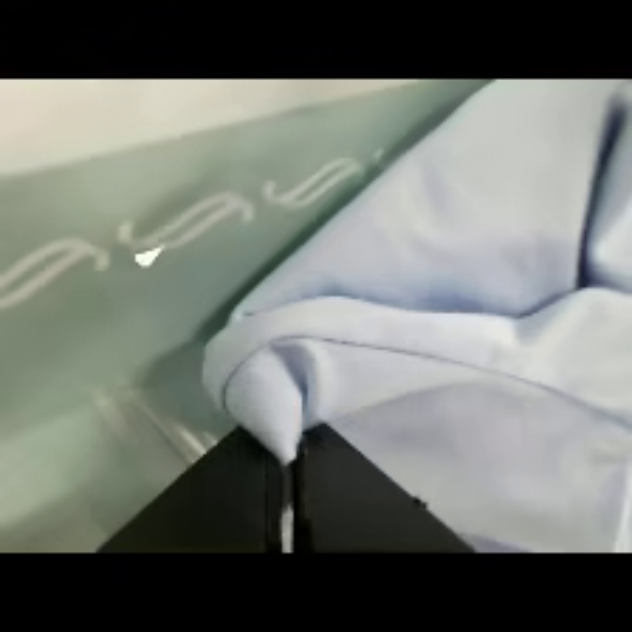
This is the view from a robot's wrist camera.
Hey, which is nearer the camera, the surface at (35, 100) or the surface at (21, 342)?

The surface at (35, 100).

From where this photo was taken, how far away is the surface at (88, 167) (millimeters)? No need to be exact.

132 mm.

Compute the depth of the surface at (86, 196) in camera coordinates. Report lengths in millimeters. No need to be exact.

135 mm.

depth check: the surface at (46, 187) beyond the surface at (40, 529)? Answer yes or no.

No.

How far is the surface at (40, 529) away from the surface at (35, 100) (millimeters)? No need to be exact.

105 mm.

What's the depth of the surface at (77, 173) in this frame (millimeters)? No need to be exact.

131 mm.

